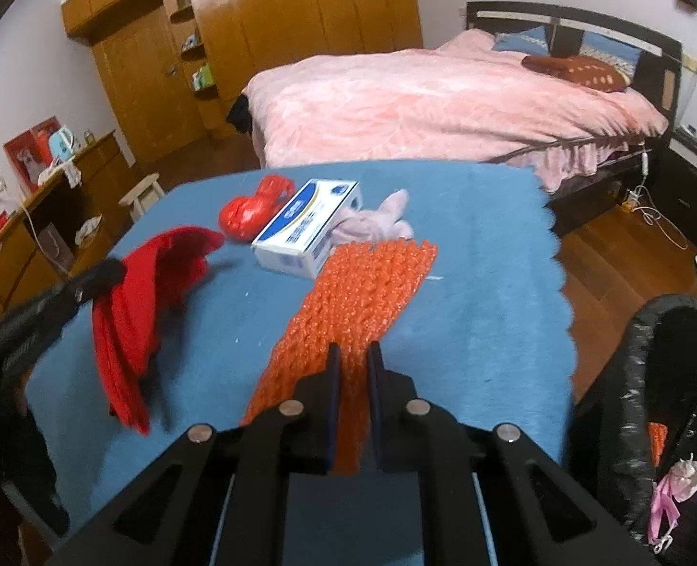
Camera distance of the spot at x=222, y=63? 202 centimetres
Tell me the distance from the viewpoint to the spot at x=542, y=437. 12 centimetres
Along the viewing direction, how far away is the spot at x=432, y=335? 19 centimetres
For my depth test, please say which of the spot at x=239, y=122 and the spot at x=310, y=44 is the farther object. the spot at x=310, y=44
how far away is the spot at x=239, y=122 from the spot at x=122, y=133 231 centimetres
what depth is the spot at x=122, y=133 at 234 centimetres
Report the depth value at the spot at x=216, y=312. 23 centimetres
